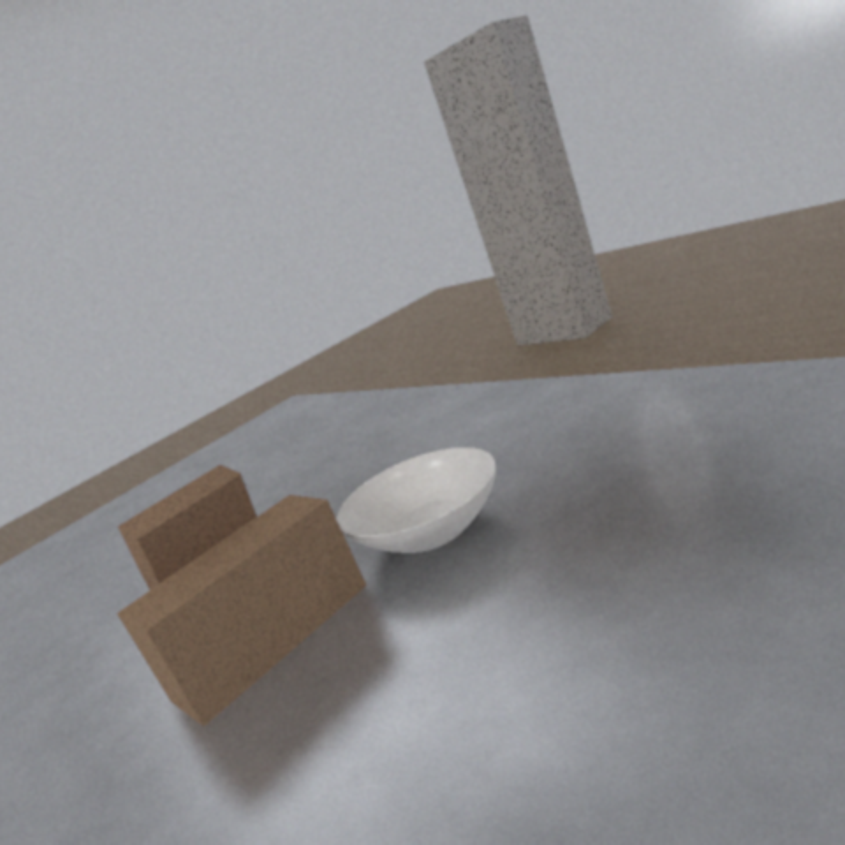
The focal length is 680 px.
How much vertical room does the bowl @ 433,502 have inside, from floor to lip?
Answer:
Roughly 2.7 cm
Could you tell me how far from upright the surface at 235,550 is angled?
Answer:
Roughly 90°
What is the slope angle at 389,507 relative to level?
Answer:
Roughly 42°
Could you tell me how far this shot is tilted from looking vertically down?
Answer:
Roughly 72°
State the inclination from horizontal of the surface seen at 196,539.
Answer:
Roughly 77°
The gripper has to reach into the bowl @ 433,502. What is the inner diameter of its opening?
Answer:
Roughly 10.5 cm
